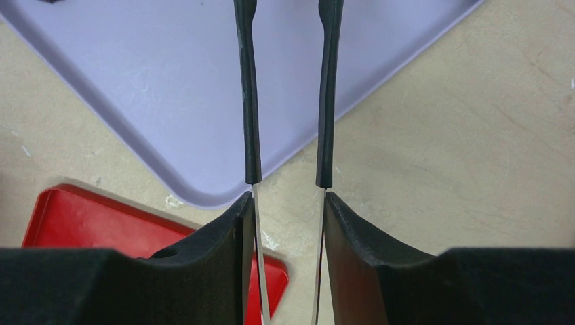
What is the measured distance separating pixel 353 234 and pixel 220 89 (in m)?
0.163

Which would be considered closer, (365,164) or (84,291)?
(84,291)

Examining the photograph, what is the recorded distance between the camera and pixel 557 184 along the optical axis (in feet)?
0.854

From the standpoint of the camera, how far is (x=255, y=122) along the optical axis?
12.8cm

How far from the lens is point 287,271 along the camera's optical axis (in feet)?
0.833

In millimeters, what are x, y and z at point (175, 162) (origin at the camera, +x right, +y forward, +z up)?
(-89, 223, 4)

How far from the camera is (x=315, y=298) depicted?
26.2 cm

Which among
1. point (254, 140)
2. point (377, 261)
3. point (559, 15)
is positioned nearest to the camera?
point (377, 261)

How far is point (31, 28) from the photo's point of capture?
7.62 inches

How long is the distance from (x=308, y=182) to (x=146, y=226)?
13.3 cm

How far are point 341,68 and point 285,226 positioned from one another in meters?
0.132

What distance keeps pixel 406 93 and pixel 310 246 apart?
0.482 feet

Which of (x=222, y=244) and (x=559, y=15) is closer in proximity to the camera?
(x=222, y=244)

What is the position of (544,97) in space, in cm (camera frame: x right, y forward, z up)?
(20.9, 24.2, 5.8)

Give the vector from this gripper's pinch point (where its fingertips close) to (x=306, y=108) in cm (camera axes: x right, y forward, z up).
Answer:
(1.2, 7.3, 6.0)

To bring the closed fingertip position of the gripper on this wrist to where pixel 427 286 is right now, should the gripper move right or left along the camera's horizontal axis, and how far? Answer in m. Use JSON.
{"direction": "right", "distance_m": 0.021}

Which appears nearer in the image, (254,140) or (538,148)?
(254,140)

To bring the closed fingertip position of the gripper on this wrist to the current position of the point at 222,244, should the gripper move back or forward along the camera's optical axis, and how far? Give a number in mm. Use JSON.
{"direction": "back", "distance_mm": 68}

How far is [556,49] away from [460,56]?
0.265 feet

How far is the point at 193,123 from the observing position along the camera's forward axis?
21.8 centimetres

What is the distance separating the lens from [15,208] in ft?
0.726

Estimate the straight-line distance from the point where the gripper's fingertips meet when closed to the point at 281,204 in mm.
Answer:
92

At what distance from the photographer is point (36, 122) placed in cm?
21.0

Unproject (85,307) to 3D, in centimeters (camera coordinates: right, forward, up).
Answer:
(-2.2, 3.1, -1.5)

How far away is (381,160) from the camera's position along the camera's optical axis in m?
0.240

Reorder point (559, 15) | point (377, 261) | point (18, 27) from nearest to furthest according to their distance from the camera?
point (377, 261) < point (18, 27) < point (559, 15)

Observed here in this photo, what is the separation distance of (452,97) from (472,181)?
0.076 meters
